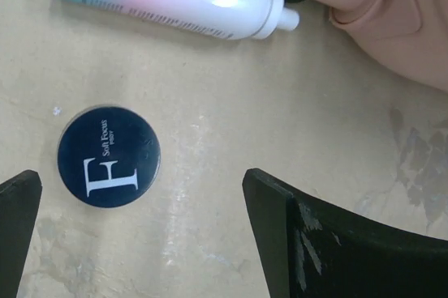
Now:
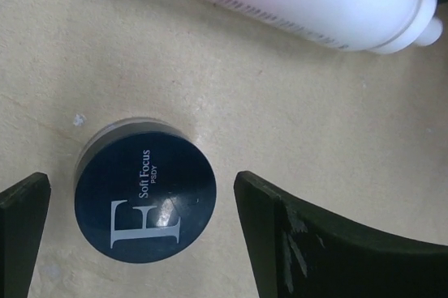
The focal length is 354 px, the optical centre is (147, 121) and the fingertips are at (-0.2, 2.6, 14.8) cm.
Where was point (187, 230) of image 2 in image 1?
[142, 179]
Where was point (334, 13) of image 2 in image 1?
[213, 13]
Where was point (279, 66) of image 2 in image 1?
[198, 58]
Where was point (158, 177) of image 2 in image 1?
[115, 139]
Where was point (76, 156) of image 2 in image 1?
[57, 138]
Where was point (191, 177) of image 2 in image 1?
[139, 138]
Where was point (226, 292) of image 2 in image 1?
[189, 242]
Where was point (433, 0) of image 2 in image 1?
out of view
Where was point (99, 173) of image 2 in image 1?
[72, 140]
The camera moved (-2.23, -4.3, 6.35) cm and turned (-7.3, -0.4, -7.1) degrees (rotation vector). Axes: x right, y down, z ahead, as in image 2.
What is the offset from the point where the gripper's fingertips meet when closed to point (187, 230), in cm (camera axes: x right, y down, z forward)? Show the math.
Match in image 1: (142, 179)
Lens distortion: small
With the camera's turn undone = (142, 179) rotated by (7.3, 0.4, 7.1) degrees = (140, 133)
Parallax in y = 133 - 230 = -97 px
Pixels from centre = 133 - 121 = 12 px
Depth = (focal length * move down - pixels from centre * move ahead) / parallax = (354 * (-4.3) - 12 * 6.35) / (-97) = (-1522.2 - 76.2) / (-97) = -1598.4 / (-97) = 16.5 cm
Right of the camera = (x - centre x) * depth / focal length = (187 - 147) * 16.5 / 354 = 1.9 cm
Down from the camera = (y - centre y) * depth / focal length = (230 - 121) * 16.5 / 354 = 5.1 cm
From the fingertips = (right, down, depth) - fingertips = (1.9, 5.1, 16.5) - (-0.2, 2.6, 14.8) = (2.1, 2.5, 1.7) cm
Would closing now pinch that exact spot? no
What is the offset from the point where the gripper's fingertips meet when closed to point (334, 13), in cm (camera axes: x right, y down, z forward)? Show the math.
Match in image 1: (213, 13)
Lens distortion: small
With the camera's turn undone = (213, 13) rotated by (7.3, 0.4, 7.1) degrees = (235, -29)
Parallax in x = 235 - 334 = -99 px
Pixels from centre = 235 - 147 = 88 px
Depth = (focal length * move right - pixels from centre * move ahead) / parallax = (354 * (-2.23) - 88 * 6.35) / (-99) = (-789.42 - 558.8) / (-99) = -1348.22 / (-99) = 13.6 cm
Right of the camera = (x - centre x) * depth / focal length = (334 - 147) * 13.6 / 354 = 7.2 cm
Down from the camera = (y - centre y) * depth / focal length = (13 - 121) * 13.6 / 354 = -4.1 cm
From the fingertips = (right, down, depth) - fingertips = (7.2, -4.1, 13.6) - (-0.2, 2.6, 14.8) = (7.4, -6.7, -1.2) cm
Would closing now pinch that exact spot? no
